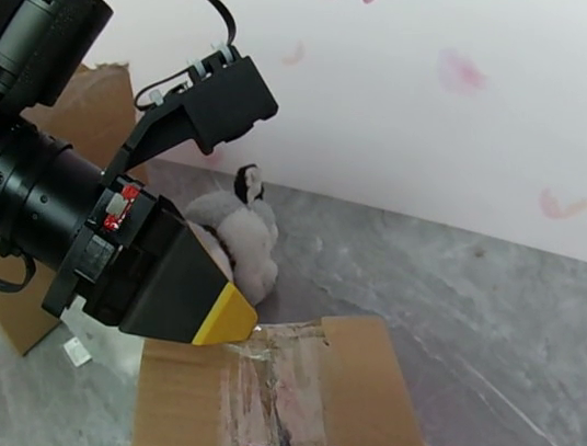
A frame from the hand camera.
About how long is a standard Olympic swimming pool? An Olympic swimming pool is 50 metres long.
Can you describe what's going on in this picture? A black robotic arm with a gripper reaches in from the left over a cardboard box. A soft plush toy sits on the grey marbled floor behind it, next to a pale wall with faint pinkish marks. Another piece of cardboard stands at the left.
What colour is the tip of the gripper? The tip of the gripper is yellow.
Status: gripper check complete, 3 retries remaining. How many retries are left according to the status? There are 3 retries remaining.
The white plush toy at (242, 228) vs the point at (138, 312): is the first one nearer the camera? no
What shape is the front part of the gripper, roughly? It tapers like a wedge, getting narrower towards its tip.
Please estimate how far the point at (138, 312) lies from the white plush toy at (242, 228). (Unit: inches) 9.2 inches
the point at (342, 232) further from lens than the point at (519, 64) yes
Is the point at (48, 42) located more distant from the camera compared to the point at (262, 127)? no
